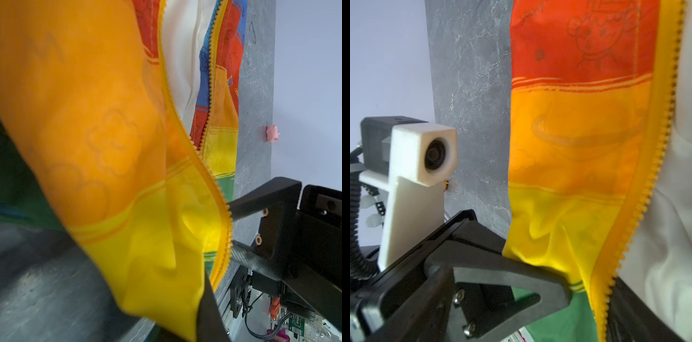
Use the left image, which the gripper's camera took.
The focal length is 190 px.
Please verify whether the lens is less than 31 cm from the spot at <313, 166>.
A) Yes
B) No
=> B
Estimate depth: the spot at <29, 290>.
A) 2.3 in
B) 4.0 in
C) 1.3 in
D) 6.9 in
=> B
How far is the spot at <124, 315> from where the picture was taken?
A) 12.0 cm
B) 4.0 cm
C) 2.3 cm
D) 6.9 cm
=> D
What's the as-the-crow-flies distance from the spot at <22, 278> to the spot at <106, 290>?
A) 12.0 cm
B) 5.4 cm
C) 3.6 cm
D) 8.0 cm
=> B
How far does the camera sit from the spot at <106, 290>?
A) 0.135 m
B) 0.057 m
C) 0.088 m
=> A
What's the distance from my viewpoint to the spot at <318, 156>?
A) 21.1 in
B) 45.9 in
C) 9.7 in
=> A
